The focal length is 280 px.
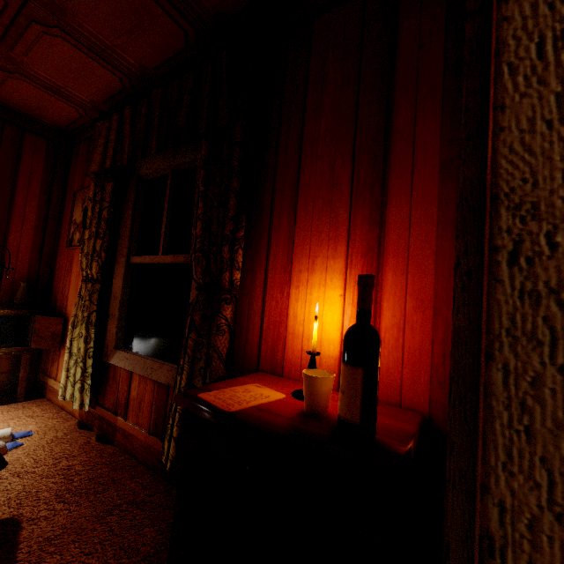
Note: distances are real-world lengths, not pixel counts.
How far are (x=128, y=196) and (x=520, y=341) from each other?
8.88 feet

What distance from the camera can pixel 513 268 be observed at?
0.44 meters

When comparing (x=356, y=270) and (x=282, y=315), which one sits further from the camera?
(x=282, y=315)

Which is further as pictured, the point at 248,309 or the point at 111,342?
the point at 111,342

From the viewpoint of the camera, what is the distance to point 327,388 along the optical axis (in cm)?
94

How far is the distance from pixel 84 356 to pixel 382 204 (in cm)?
245

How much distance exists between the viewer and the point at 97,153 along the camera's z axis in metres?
2.35

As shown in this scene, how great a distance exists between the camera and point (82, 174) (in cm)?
306

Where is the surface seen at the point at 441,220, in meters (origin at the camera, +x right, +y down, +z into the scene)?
(0.63, -0.24, 1.11)

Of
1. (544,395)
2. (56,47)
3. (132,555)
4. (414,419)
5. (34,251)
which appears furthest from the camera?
(34,251)

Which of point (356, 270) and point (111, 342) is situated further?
point (111, 342)

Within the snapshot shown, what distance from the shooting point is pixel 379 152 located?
128cm

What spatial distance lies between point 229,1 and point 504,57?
73.2 inches

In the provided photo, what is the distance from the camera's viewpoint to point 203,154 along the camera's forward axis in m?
1.67

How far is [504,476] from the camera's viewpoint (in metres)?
0.42

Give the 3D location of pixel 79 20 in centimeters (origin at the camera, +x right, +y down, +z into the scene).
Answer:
(-133, -172, 186)

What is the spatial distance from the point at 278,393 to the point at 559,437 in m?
0.88

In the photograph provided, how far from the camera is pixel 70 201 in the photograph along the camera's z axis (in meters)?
3.16

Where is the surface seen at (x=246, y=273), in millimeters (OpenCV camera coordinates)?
(-207, -48, 1633)

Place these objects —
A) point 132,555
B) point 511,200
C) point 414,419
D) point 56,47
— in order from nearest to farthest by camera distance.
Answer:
1. point 511,200
2. point 414,419
3. point 132,555
4. point 56,47

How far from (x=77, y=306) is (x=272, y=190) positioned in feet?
6.63

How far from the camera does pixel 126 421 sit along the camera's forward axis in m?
2.11

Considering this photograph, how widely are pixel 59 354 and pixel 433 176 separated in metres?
3.55
